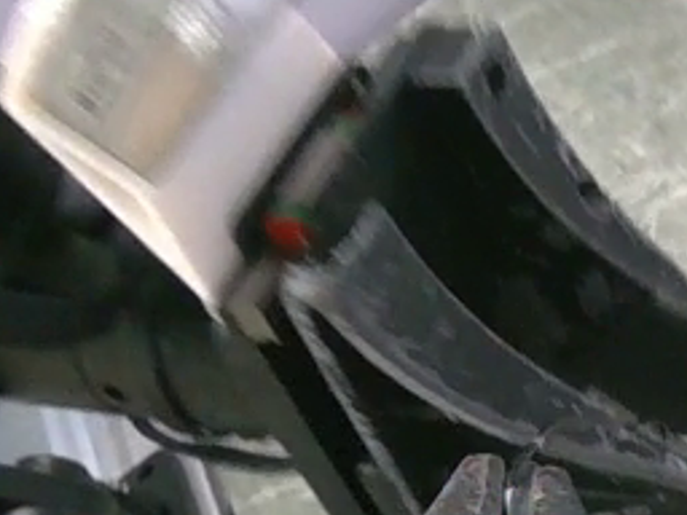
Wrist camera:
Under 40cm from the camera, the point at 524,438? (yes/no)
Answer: yes
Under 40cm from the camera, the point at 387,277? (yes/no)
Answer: yes
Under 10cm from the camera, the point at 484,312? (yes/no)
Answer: no
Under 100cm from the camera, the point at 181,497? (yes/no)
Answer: yes
